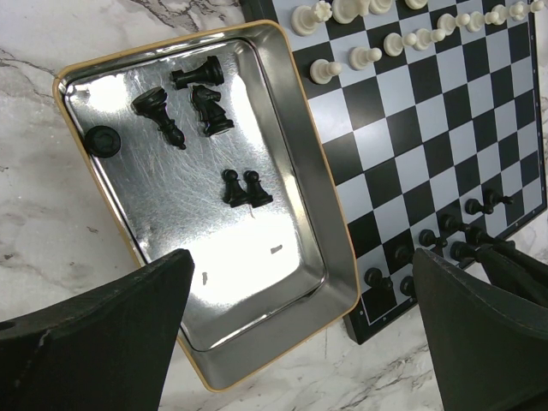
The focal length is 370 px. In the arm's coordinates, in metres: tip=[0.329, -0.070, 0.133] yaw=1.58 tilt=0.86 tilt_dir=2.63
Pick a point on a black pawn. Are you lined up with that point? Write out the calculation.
Black pawn: at (261, 197)
Going straight down, the gripper lands at: (220, 214)
Error right in the picture ~ 0.025 m
Error up in the picture ~ 0.011 m
Picture right, in the arm's axes = (cos(yaw), sin(yaw)) = (cos(1.58), sin(1.58)) = (-0.009, 1.000)
Picture up, in the arm's axes = (-sin(yaw), cos(yaw)) = (-1.000, -0.009)
Move = error right * picture right + error up * picture up = 0.025 * (-0.009, 1.000) + 0.011 * (-1.000, -0.009) = (-0.011, 0.025) m
Goal = tip + move = (0.329, -0.070) + (-0.011, 0.025) = (0.318, -0.045) m
Length of the move = sqrt((-0.011)**2 + 0.025**2) = 0.027 m
Lined up (within 0.02 m)? 0.027 >= 0.02, so no
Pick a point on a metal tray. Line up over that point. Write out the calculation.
Metal tray: at (274, 278)
Going straight down, the gripper lands at: (220, 214)
Error right in the picture ~ 0.040 m
Error up in the picture ~ -0.052 m
Picture right, in the arm's axes = (cos(yaw), sin(yaw)) = (cos(1.58), sin(1.58)) = (-0.009, 1.000)
Picture up, in the arm's axes = (-sin(yaw), cos(yaw)) = (-1.000, -0.009)
Move = error right * picture right + error up * picture up = 0.040 * (-0.009, 1.000) + (-0.052) * (-1.000, -0.009) = (0.052, 0.040) m
Goal = tip + move = (0.329, -0.070) + (0.052, 0.040) = (0.381, -0.030) m
Length of the move = sqrt(0.052**2 + 0.040**2) = 0.066 m
Lined up to begin with (within 0.02 m)? 0.066 >= 0.02, so no
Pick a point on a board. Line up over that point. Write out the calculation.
Board: at (428, 120)
Going straight down, the gripper lands at: (220, 214)
Error right in the picture ~ 0.170 m
Error up in the picture ~ 0.066 m
Picture right, in the arm's axes = (cos(yaw), sin(yaw)) = (cos(1.58), sin(1.58)) = (-0.009, 1.000)
Picture up, in the arm's axes = (-sin(yaw), cos(yaw)) = (-1.000, -0.009)
Move = error right * picture right + error up * picture up = 0.170 * (-0.009, 1.000) + 0.066 * (-1.000, -0.009) = (-0.068, 0.169) m
Goal = tip + move = (0.329, -0.070) + (-0.068, 0.169) = (0.261, 0.099) m
Length of the move = sqrt((-0.068)**2 + 0.169**2) = 0.182 m
Lined up to begin with (within 0.02 m)? 0.182 >= 0.02, so no
